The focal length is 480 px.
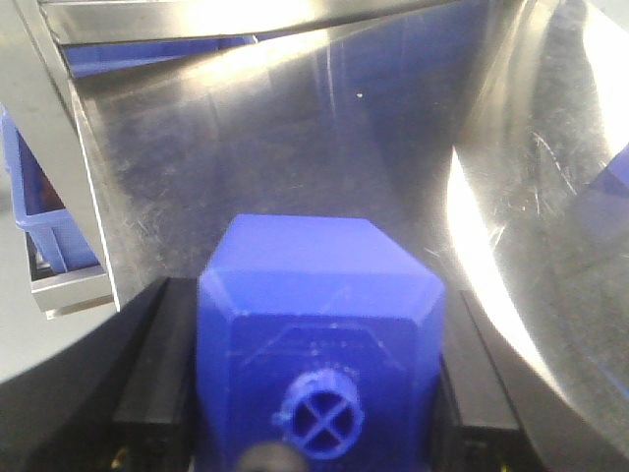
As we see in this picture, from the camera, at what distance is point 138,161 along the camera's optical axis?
0.421m

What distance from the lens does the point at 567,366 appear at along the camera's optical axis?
329mm

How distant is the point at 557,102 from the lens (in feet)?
1.623

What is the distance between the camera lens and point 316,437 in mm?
81

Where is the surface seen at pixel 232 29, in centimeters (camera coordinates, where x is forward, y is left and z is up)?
(47.4, 6.7, 17.7)

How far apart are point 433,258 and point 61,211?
62.8 centimetres

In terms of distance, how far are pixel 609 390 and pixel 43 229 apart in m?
0.779

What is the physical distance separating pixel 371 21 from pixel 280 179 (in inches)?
9.73

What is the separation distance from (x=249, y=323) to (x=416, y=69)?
18.84 inches

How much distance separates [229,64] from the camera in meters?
0.499

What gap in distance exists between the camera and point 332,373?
0.080m

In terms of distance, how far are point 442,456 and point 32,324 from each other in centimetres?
120.5

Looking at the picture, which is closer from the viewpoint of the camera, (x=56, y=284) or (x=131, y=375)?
(x=131, y=375)

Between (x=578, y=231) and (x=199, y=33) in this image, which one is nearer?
(x=578, y=231)

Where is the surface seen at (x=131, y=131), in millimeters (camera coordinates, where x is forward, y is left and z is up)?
(439, 153, 73)

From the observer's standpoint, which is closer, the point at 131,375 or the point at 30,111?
the point at 131,375

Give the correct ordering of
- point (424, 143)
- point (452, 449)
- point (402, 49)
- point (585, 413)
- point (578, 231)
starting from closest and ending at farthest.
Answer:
1. point (452, 449)
2. point (585, 413)
3. point (578, 231)
4. point (424, 143)
5. point (402, 49)

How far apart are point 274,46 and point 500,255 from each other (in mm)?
307

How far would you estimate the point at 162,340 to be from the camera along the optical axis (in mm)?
96

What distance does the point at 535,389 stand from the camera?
0.081 meters

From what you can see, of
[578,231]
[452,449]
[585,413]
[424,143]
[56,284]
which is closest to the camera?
[452,449]

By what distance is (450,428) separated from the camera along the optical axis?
7.8cm

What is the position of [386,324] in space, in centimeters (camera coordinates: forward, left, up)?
(7.8, -1.4, -1.8)
